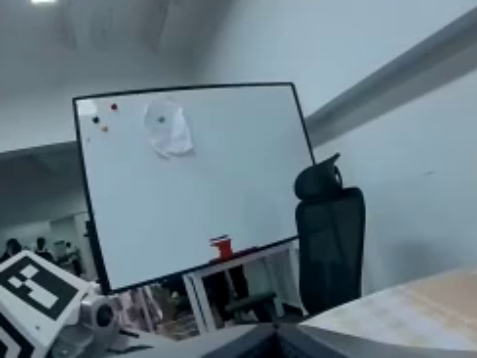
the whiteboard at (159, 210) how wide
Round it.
~4 feet
